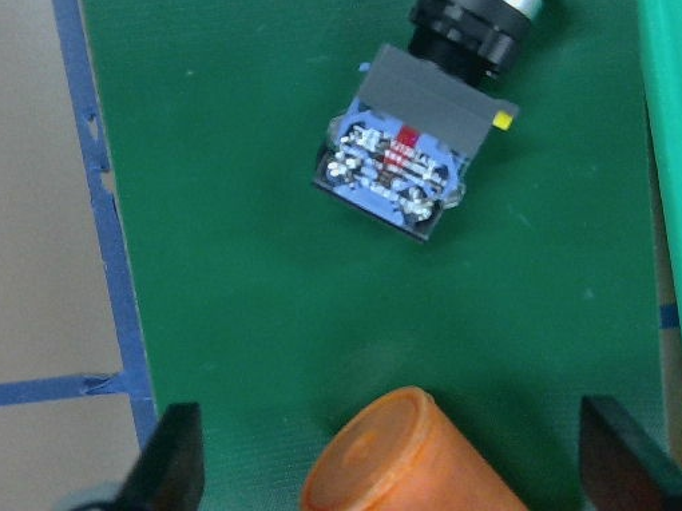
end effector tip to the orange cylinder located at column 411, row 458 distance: 0.5 in
